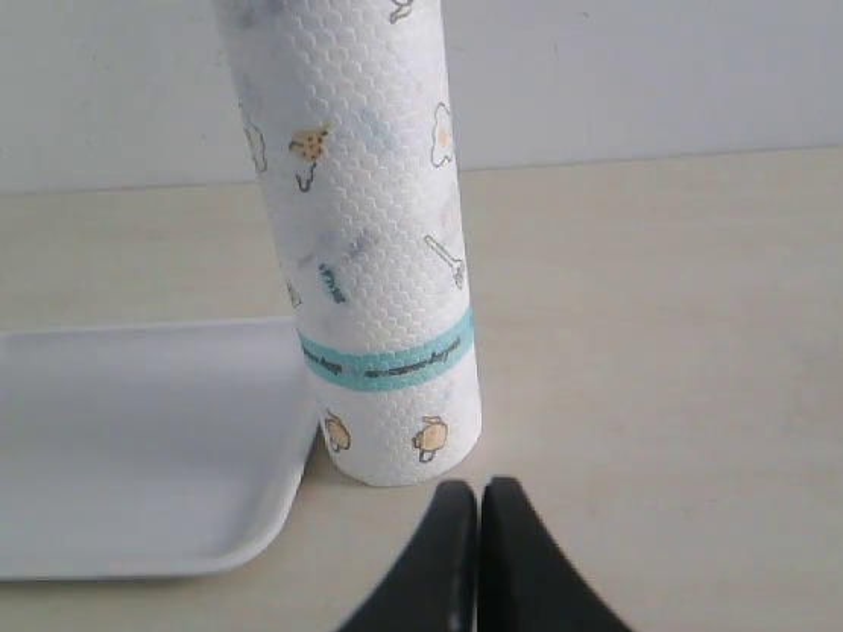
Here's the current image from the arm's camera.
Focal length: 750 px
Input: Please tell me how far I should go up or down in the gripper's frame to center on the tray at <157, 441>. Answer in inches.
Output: 4.9 inches down
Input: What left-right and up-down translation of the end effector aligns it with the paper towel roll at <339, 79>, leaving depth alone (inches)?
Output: 1.8 inches to the left and 2.5 inches up
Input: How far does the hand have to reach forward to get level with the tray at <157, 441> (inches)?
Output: about 10.3 inches
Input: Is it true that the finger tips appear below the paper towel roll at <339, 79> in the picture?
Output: yes
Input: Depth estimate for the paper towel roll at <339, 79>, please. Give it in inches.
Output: about 10.1 inches
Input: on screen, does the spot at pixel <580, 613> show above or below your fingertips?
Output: below
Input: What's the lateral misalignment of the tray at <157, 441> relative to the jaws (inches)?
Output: 6.8 inches to the left
